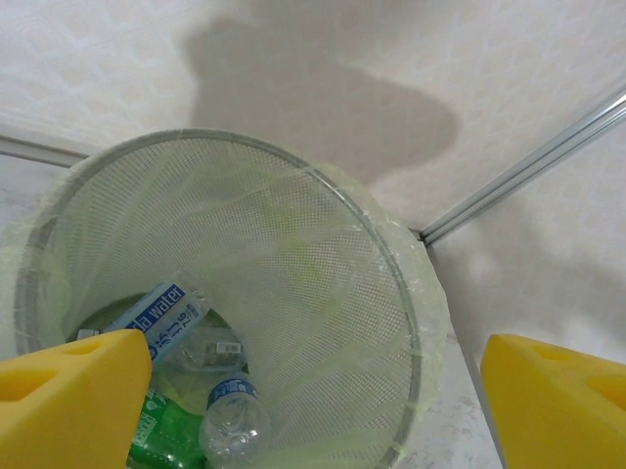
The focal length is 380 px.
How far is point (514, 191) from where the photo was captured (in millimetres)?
786

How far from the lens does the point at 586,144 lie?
68.4 cm

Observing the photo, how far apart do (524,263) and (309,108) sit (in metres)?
0.527

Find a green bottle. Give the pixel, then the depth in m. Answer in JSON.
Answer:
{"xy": [161, 434], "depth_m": 0.365}

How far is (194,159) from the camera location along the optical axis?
11.54 inches

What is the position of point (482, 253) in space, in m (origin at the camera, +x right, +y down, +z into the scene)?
(0.372, 0.045, 0.829)

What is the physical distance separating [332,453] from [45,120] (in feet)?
1.693

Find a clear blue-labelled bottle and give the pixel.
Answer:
[161, 313]

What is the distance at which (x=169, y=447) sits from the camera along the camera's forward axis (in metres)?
0.364

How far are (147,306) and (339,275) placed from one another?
0.609ft

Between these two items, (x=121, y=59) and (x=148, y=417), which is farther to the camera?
(x=121, y=59)

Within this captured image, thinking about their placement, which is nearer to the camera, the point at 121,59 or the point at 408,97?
the point at 121,59

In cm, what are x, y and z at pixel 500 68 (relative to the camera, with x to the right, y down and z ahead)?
(26.7, -23.2, 53.7)

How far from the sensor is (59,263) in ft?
0.687

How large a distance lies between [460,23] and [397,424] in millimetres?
455

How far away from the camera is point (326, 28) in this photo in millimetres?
441

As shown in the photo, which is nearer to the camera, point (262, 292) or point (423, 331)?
point (423, 331)

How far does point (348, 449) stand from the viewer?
259 millimetres

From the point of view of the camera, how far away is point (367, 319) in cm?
33.5
